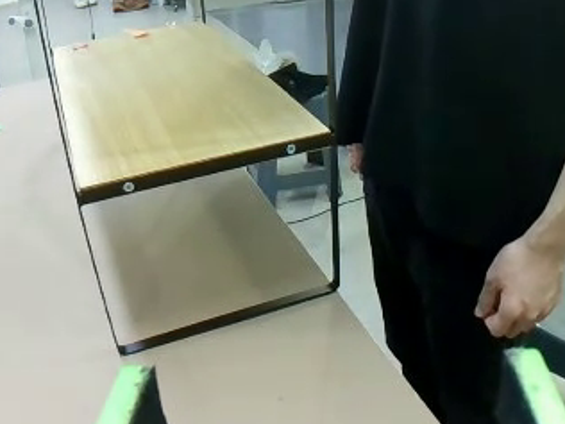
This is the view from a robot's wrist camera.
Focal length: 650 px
[request] Which of these two is further from the camera: the surface at (549, 52), the surface at (463, 197)? Answer in a sentence.
[reply] For the surface at (549, 52) versus the surface at (463, 197), the deeper object is the surface at (463, 197).
[request] What's the distance to the surface at (281, 347) from the camera position? (Unit: cm) Answer in a sentence.
[reply] From the lens, the surface at (281, 347) is about 53.2 cm away.
[request] Is the surface at (174, 407) less than 71 cm from the camera? True or false?
[reply] true
[request] So how far away from us is the surface at (70, 360) in this picture? (Unit: cm) Answer in a sentence.
[reply] The depth of the surface at (70, 360) is 52.7 cm.
[request] depth from camera for the surface at (165, 376)
(Unit: cm) Answer in a sentence.
[reply] Seen from the camera, the surface at (165, 376) lies at a depth of 50.9 cm.
[request] How far is the surface at (70, 360) from the surface at (463, 197)? (Unit: cm) Answer in a sentence.
[reply] The vector from the surface at (70, 360) to the surface at (463, 197) has a length of 43.0 cm.
[request] How far is the surface at (549, 52) from the surface at (281, 347)? (Unit: cm) Answer in a sentence.
[reply] Measured point to point, the surface at (549, 52) and the surface at (281, 347) are 36.1 cm apart.
